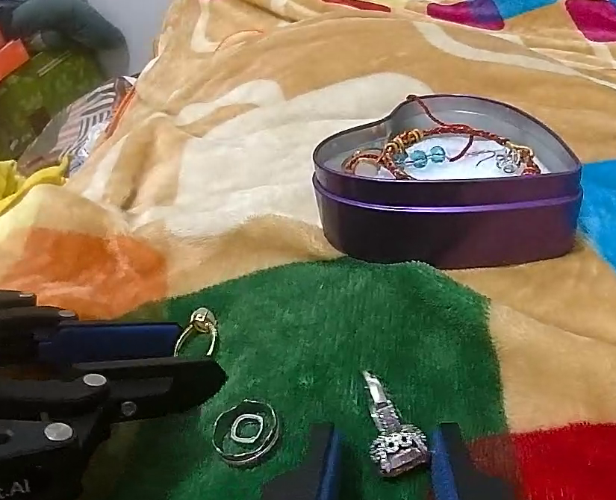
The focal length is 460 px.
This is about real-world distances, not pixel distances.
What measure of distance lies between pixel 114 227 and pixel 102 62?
5.987 ft

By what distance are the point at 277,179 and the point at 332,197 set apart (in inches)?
3.34

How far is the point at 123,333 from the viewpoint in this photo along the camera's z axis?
15.8 cm

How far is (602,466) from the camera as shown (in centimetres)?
8.6

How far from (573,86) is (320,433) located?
0.892ft

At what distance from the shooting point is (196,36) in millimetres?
613

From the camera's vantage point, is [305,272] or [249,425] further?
[305,272]

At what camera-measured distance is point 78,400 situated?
0.105m

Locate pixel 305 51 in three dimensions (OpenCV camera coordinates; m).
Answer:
(-0.007, -0.153, 0.333)

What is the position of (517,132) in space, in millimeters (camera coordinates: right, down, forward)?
(88, -54, 183)

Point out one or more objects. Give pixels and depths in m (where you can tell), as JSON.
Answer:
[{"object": "clear disc", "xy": [247, 429]}, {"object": "silver ring", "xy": [395, 440]}, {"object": "heart-shaped purple tin", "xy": [447, 227], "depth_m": 0.149}]

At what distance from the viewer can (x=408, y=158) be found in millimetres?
187

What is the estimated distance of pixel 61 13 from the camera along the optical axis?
4.425ft

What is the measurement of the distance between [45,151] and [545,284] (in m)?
1.242

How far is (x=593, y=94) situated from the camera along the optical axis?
243mm

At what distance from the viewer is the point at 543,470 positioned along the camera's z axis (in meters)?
0.092

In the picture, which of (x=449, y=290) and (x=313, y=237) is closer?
(x=449, y=290)

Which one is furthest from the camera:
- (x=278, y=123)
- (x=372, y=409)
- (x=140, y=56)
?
(x=140, y=56)
